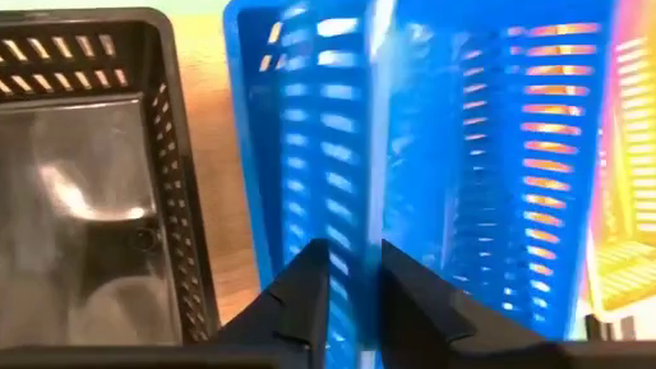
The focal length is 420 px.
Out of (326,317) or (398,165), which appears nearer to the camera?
(326,317)

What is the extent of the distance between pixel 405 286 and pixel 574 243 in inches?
4.57

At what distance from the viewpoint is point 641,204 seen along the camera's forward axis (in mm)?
254

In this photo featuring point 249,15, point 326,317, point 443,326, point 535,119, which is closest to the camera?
point 443,326

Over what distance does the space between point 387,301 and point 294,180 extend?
0.047 metres

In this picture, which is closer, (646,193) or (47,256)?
(47,256)

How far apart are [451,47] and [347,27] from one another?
0.354ft

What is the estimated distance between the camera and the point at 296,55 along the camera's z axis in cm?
10.9

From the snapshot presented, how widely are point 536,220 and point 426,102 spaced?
0.065m

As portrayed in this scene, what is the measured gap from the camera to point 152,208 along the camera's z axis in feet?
0.594

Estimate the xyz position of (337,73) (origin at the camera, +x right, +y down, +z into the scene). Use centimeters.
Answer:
(0.2, -2.4, 8.9)

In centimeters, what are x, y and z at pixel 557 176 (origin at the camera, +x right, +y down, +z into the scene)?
(8.9, -0.3, 16.4)

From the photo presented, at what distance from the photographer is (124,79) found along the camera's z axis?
16.5cm

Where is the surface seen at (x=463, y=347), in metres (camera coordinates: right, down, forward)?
(0.018, 0.022, 0.055)

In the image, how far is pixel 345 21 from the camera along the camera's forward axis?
0.275 feet

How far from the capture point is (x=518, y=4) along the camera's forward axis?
157 millimetres

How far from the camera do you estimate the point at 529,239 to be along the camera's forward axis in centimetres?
17.2

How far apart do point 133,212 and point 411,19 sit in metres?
0.140

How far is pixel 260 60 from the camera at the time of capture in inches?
5.54

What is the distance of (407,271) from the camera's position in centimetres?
8.3

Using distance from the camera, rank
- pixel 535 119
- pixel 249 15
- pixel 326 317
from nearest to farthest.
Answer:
1. pixel 326 317
2. pixel 249 15
3. pixel 535 119

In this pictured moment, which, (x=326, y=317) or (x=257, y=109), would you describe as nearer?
(x=326, y=317)

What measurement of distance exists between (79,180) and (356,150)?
0.141 metres
